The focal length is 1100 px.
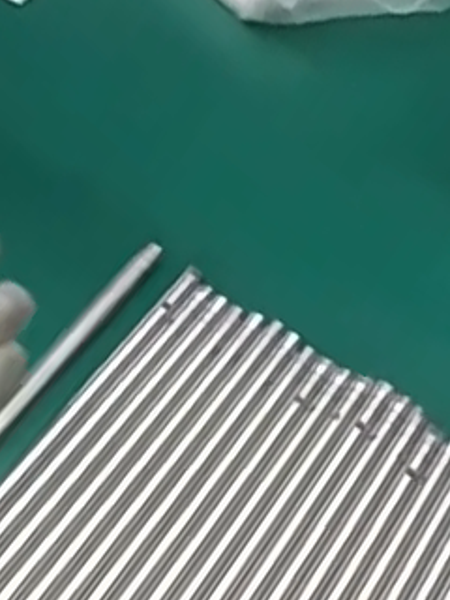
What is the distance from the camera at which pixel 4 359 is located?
1.254 feet

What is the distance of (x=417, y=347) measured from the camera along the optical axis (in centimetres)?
56.6

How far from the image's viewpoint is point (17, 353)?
38.4 centimetres

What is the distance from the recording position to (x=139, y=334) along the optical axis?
41.8 cm

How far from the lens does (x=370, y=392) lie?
413 mm

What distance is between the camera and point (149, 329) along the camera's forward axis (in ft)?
1.379

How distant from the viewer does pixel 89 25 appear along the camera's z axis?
549 millimetres
